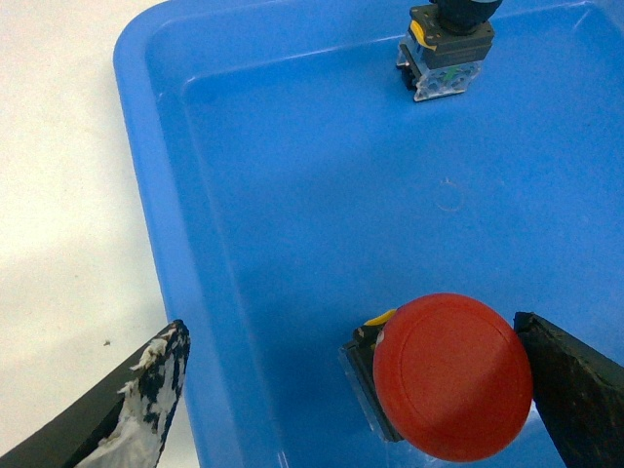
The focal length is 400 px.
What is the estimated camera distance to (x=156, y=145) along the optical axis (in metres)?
0.158

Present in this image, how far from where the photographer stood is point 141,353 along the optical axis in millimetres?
83

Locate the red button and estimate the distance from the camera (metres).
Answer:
(453, 375), 0.090 metres

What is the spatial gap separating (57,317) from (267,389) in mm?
91

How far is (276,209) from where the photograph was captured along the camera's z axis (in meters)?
0.183

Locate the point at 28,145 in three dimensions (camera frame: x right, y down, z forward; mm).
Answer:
(-140, -48, 187)

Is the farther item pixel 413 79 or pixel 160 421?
pixel 413 79

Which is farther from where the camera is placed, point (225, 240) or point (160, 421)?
point (225, 240)

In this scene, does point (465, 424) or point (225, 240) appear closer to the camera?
point (465, 424)

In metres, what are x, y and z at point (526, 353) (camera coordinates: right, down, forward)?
(0.050, 0.026, 0.096)

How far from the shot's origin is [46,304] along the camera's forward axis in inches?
6.31

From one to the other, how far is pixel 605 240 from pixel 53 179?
26.7 centimetres

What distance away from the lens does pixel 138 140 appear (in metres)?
0.157

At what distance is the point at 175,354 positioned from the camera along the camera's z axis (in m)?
0.090

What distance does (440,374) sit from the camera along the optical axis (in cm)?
9.0

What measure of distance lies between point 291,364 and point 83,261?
3.91 inches

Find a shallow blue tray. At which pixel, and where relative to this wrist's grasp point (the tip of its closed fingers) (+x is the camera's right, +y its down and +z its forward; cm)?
(292, 195), offset (-2.2, -4.6, 8.6)

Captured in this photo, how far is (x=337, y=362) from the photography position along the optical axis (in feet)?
0.523

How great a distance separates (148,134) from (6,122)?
0.297 feet
